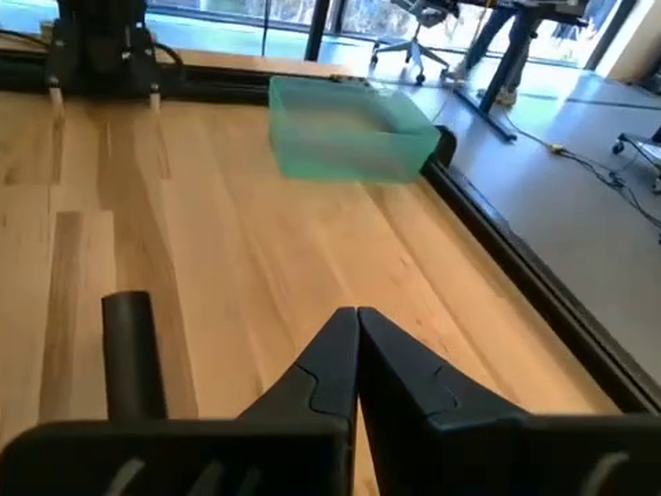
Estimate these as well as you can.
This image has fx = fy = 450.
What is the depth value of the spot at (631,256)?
Roughly 2.254 metres.

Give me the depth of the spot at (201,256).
Roughly 0.371 metres.

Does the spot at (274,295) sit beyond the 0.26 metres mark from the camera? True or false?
True.

